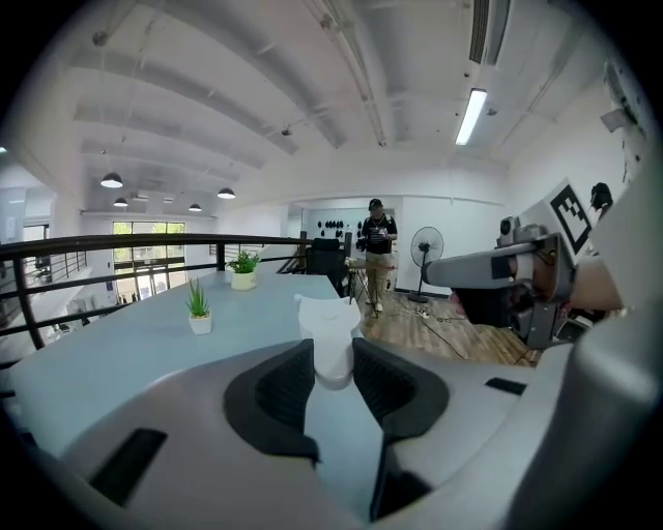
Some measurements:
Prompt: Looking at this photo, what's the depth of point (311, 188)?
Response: About 4.08 metres from the camera.

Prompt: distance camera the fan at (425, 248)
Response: It's roughly 2.79 metres from the lens.

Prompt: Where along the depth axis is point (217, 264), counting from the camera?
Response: Maybe 1.06 metres.

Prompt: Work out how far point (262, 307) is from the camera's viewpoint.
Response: 0.51 metres.

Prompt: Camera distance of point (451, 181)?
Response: Depth: 2.69 metres.

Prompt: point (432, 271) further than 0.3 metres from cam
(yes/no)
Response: No.

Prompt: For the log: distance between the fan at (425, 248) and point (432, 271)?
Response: About 3.19 metres apart.

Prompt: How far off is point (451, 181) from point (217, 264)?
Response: Just about 4.26 metres.

